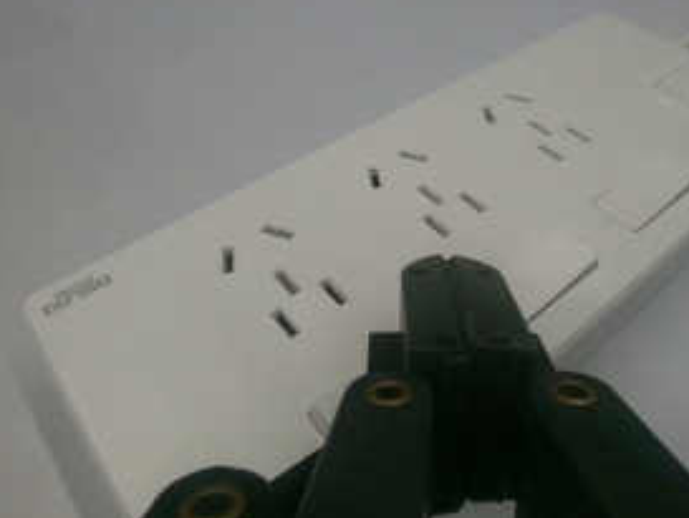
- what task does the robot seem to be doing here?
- It looks like the gripper is being used to press a switch on a power strip.
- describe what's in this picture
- A dark gripper with its jaws closed is over a white power strip with three groups of socket slots and several rocker switches, on a plain greyish surface.
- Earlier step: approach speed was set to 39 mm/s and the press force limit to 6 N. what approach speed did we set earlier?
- 39 mm/s
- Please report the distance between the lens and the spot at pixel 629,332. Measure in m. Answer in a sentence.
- The spot at pixel 629,332 sits about 0.14m away.
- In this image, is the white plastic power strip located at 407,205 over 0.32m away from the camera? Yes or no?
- No.
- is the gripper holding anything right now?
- Nothing visible between the jaws
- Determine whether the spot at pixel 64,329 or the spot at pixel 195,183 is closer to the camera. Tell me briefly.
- Looks like the spot at pixel 64,329.
